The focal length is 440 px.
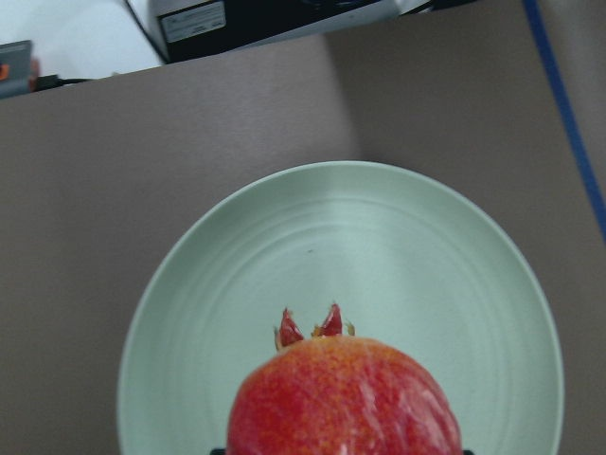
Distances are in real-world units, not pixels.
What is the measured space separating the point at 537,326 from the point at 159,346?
20.7 cm

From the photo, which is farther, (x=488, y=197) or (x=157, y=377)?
(x=488, y=197)

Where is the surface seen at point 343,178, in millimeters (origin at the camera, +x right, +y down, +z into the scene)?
(24, -28, 260)

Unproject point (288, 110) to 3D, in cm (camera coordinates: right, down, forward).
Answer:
(-1.0, -7.6, 28.6)

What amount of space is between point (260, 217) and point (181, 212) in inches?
2.02

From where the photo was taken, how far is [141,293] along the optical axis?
0.254m

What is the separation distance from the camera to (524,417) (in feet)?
0.771

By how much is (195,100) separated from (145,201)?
0.074 metres

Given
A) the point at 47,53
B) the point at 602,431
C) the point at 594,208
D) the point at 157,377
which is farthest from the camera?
the point at 47,53

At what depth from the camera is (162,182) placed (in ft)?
0.884

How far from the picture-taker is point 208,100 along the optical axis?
0.284 meters

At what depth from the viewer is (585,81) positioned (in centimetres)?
30.8

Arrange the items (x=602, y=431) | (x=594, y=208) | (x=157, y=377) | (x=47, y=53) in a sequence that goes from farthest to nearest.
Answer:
(x=47, y=53), (x=594, y=208), (x=602, y=431), (x=157, y=377)

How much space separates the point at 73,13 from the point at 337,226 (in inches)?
13.18

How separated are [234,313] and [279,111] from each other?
0.132 metres

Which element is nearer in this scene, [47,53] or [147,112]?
[147,112]

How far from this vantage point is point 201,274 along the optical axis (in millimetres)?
244

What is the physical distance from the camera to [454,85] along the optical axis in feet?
0.981

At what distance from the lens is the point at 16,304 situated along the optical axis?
247 mm

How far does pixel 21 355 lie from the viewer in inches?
9.50

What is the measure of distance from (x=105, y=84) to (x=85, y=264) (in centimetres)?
11.7

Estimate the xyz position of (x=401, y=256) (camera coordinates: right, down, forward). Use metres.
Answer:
(0.059, 0.018, 0.264)

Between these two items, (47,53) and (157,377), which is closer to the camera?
(157,377)
